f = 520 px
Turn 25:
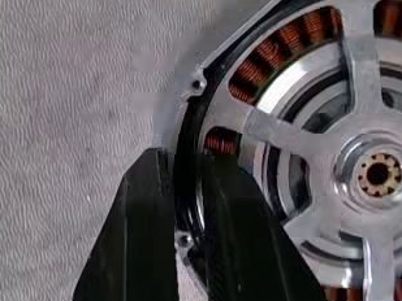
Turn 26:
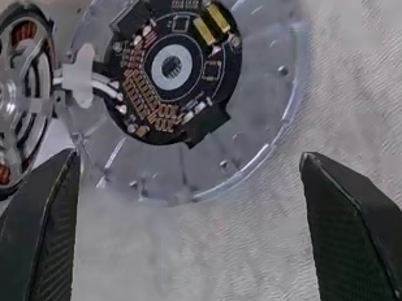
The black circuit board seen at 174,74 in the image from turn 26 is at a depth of 0.182 metres.
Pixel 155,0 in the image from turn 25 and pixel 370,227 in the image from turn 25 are 0.067 metres apart.
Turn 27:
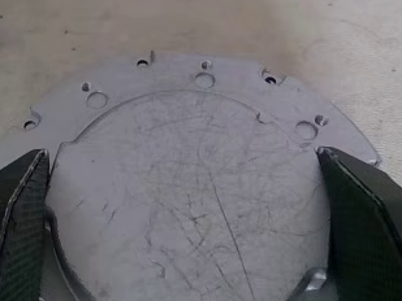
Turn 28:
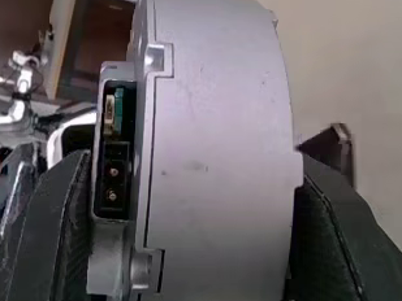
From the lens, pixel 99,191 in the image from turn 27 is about 0.102 metres away.
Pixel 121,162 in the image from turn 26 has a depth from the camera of 0.194 metres.
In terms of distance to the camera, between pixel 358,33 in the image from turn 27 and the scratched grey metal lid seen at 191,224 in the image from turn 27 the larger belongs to pixel 358,33 in the image from turn 27.
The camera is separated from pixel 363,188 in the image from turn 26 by 0.095 metres.
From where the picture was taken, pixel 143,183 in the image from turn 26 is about 0.188 metres away.
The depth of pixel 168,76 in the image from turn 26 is 0.183 metres.
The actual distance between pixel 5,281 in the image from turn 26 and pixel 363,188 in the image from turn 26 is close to 0.061 metres.
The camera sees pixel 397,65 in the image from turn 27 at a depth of 0.170 metres.
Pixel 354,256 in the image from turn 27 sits 0.094 metres from the camera.
